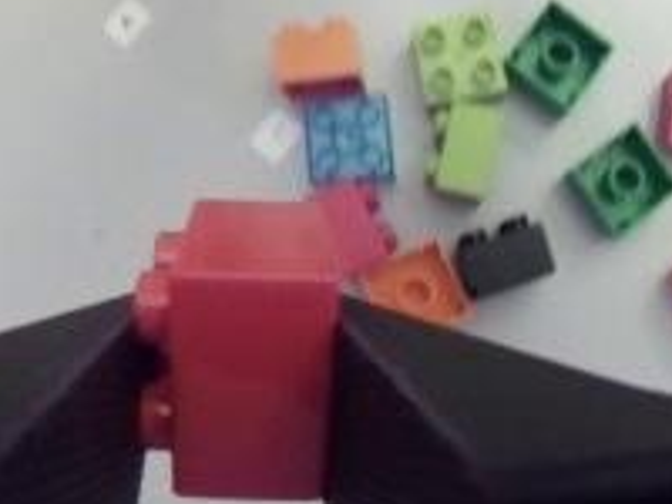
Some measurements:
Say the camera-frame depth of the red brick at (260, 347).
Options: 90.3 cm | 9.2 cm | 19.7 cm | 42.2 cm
9.2 cm
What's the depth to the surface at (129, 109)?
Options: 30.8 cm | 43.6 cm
30.8 cm
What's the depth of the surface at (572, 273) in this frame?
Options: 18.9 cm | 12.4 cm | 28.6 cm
28.6 cm
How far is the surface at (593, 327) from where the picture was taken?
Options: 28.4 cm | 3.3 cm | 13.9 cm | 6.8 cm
28.4 cm
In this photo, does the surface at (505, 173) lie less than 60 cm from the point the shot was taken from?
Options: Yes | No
Yes
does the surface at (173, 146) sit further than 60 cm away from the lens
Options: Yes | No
No
